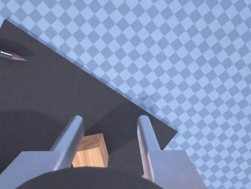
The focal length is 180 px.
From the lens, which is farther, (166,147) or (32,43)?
(166,147)

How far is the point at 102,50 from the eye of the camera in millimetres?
233

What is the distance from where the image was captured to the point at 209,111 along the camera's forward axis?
10.09 inches

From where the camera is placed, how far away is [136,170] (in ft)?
0.903

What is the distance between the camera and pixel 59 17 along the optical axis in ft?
0.728

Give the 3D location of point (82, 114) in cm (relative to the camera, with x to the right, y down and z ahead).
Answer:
(-6.0, 2.7, 25.1)

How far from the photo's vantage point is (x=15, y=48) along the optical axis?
8.96 inches

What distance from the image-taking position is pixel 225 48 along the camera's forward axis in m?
0.235

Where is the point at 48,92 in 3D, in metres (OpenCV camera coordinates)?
(-0.104, -0.003, 0.242)

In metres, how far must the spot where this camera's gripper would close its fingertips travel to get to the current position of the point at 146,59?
0.117

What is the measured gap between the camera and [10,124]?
25.3 cm

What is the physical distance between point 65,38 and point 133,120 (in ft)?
0.459

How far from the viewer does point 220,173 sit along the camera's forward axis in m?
0.283

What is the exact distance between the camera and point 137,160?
27.1 centimetres

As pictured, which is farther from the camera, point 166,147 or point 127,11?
point 166,147

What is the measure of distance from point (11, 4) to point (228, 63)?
28.3cm

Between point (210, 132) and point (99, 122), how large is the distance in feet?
0.531

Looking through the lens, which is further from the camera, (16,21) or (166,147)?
(166,147)

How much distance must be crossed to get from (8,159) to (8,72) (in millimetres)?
130

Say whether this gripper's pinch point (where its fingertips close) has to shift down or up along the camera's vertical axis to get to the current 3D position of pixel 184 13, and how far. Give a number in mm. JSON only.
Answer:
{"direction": "up", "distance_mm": 128}

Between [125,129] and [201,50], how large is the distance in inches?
5.80

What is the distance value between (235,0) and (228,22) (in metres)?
0.026

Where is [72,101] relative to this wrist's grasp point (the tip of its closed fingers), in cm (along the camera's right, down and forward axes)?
(-6.1, -1.7, 9.1)

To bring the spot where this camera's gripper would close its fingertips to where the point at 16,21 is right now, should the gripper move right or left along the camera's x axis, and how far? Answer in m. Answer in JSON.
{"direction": "left", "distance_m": 0.121}

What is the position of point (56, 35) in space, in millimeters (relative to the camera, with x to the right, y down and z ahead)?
(-87, -74, 227)
